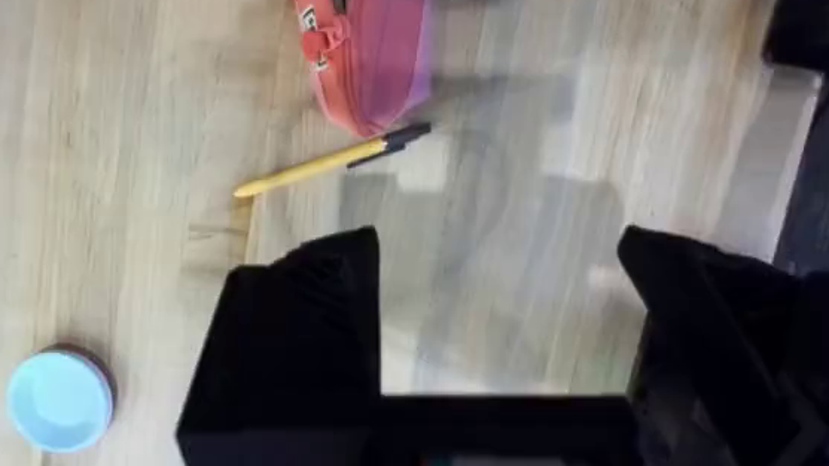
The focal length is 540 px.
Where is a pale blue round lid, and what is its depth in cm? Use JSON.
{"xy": [58, 399], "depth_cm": 41.3}
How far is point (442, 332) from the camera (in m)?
0.391
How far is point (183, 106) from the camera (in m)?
0.390
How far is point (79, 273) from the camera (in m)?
0.411
